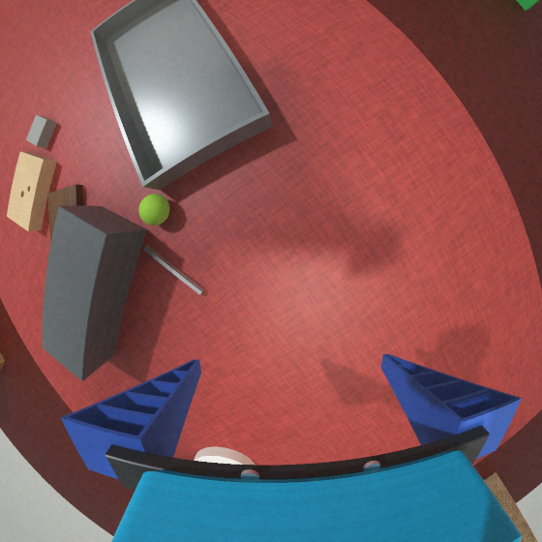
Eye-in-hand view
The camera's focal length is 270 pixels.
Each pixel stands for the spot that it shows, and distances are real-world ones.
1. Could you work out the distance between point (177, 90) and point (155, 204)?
12.3 centimeters
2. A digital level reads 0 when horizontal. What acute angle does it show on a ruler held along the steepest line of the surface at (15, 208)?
0 degrees
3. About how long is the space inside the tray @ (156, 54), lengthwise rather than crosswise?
23.8 centimeters
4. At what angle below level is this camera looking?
78 degrees
